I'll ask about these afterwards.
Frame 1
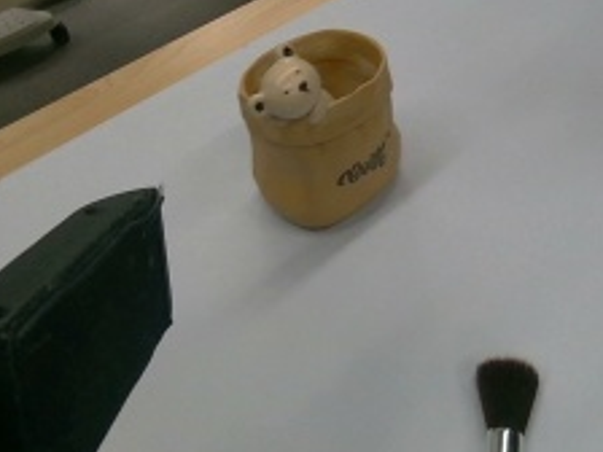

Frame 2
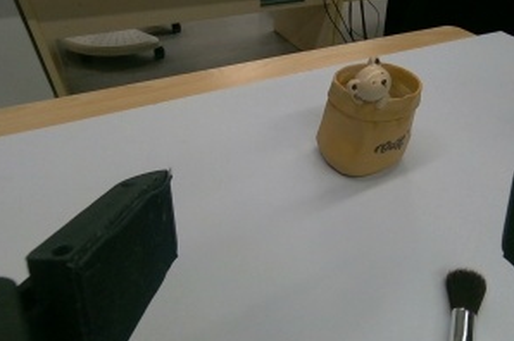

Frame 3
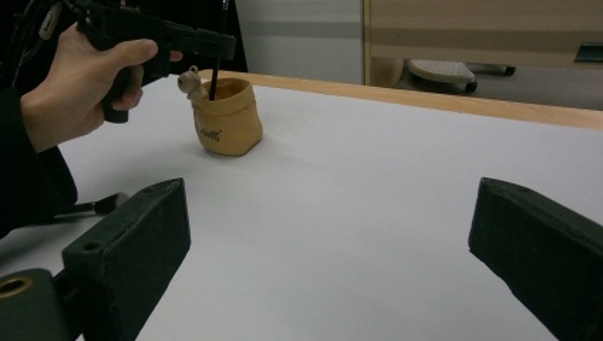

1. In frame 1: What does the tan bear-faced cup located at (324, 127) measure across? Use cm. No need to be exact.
approximately 7cm
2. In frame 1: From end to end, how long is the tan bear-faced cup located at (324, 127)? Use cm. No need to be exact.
approximately 10cm
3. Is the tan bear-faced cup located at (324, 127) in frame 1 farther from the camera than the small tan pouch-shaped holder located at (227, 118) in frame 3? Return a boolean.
false
